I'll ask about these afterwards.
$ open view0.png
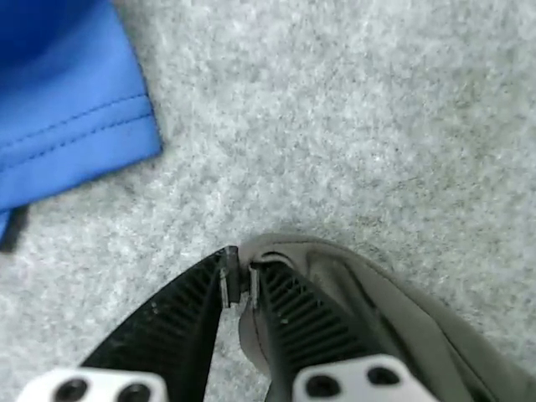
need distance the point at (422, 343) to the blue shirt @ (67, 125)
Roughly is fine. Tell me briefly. Around 14 cm, point to point.
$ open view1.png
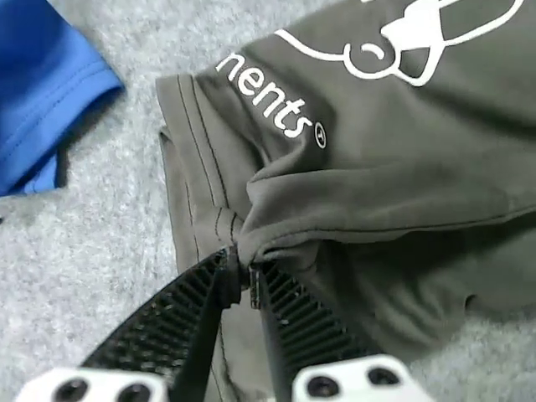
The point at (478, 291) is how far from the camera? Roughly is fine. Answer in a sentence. It's 16 cm away.
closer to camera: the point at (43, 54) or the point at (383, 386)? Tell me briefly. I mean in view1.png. the point at (383, 386)
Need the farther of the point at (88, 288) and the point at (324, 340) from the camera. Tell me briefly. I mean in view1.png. The point at (88, 288).
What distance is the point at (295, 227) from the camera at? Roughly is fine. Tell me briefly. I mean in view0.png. About 14 cm from the camera.
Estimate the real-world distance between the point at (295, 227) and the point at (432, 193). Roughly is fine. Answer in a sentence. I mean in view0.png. My estimate is 5 cm.
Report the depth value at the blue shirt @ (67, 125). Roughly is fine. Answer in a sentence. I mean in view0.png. It's 13 cm away.
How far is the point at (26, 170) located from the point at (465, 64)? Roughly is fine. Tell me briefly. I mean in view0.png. Just about 16 cm.
